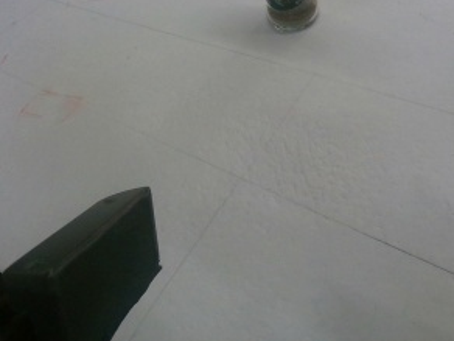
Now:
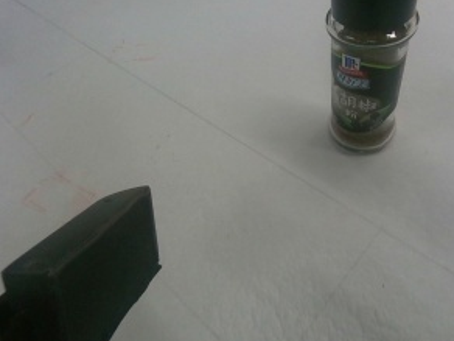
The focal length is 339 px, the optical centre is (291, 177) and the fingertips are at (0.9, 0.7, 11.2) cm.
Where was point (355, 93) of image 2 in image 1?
out of view
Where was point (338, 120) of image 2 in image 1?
[270, 3]
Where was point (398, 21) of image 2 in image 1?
out of view
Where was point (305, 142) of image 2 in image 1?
[250, 31]
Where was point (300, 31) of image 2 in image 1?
out of view
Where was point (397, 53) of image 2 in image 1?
out of view
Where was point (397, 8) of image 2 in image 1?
out of view
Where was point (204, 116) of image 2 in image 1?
[163, 29]
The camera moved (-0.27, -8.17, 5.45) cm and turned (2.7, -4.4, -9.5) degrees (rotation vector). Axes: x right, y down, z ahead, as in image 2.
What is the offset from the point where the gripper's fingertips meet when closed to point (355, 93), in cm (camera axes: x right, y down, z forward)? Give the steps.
In image 1: out of view, so can't triangulate
Estimated depth ≈ 17.1 cm
Right of the camera = (x − centre x) × depth ÷ focal length = (355 − 291) × 17.1 ÷ 339 = 3.2 cm
Down from the camera = (y − centre y) × depth ÷ focal length = (93 − 177) × 17.1 ÷ 339 = -4.2 cm
From the fingertips = (right, down, depth) − fingertips = (3.2, -4.2, 17.1) − (0.9, 0.7, 11.2) = (2.3, -4.9, 5.9) cm
If I closed now, would that point be between the fingertips? no
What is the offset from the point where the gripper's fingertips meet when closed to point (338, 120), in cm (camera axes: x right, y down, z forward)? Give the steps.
In image 1: (270, 3)
Lens distortion: small
Corrected for the turn = (270, 3) rotated by (-2.7, 4.4, 9.5) degrees = (323, 24)
Parallax in y = 24 − 120 = -96 px
Pixels from centre = 24 − 177 = -153 px
Depth = (focal length × move down − pixels from centre × move ahead) ÷ parallax = (339 × (-8.17) − (-153) × 5.45) ÷ (-96) = (-2769.63 − (-833.85)) ÷ (-96) = -1935.78 ÷ (-96) = 20.2 cm
Right of the camera = (x − centre x) × depth ÷ focal length = (338 − 291) × 20.2 ÷ 339 = 2.8 cm
Down from the camera = (y − centre y) × depth ÷ focal length = (120 − 177) × 20.2 ÷ 339 = -3.4 cm
From the fingertips = (right, down, depth) − fingertips = (2.8, -3.4, 20.2) − (0.9, 0.7, 11.2) = (1.9, -4.1, 9.0) cm
If I closed now, would that point be between the fingertips? no
